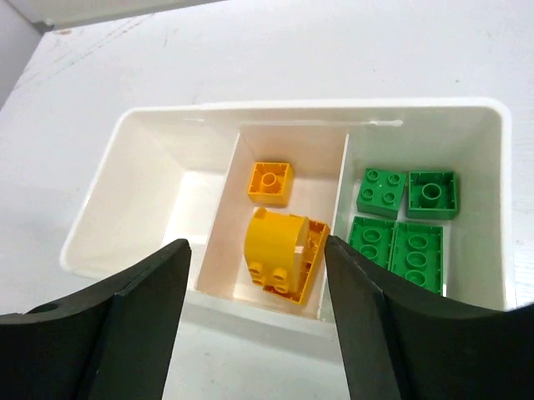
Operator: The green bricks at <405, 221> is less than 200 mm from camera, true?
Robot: nope
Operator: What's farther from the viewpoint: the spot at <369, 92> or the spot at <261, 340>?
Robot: spot at <369, 92>
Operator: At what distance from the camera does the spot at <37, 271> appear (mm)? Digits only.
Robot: 369
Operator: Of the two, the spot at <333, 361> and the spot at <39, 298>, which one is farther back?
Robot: spot at <39, 298>
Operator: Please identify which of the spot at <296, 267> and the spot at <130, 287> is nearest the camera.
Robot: spot at <130, 287>
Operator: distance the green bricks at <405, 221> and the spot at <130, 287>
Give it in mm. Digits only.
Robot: 218
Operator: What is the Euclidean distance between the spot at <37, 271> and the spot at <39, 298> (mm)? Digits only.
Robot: 34
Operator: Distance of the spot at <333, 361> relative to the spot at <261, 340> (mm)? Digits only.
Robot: 59
